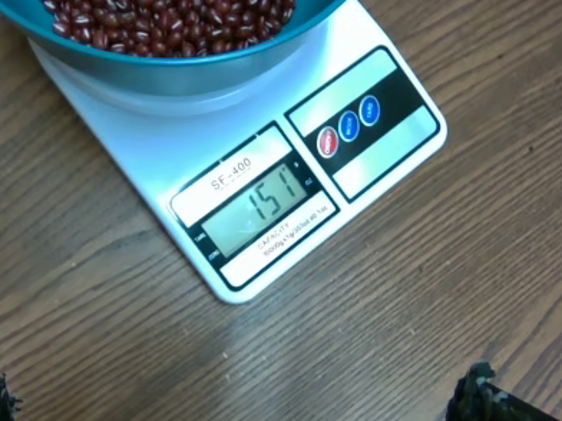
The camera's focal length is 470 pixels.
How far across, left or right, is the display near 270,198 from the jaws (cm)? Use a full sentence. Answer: To be in line with the display near 270,198, the fingertips should slide 1.6 cm to the right.
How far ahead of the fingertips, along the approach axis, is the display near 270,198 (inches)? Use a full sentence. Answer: In the gripper's forward direction, the gap from the tips to the display near 270,198 measures 5.6 in.
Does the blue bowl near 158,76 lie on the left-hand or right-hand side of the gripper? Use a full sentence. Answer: Measured against the claw, the blue bowl near 158,76 lies left.
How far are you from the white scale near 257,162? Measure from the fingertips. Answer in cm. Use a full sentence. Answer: Distance from the claw tips to the white scale near 257,162 is estimated at 15.0 cm.
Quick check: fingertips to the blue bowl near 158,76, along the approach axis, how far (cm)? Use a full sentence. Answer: The approach-axis offset between the TCP and the blue bowl near 158,76 is 9.5 cm.
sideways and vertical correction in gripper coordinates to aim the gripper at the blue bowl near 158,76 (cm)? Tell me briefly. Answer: Go 2.7 cm to the left and 5.1 cm up.
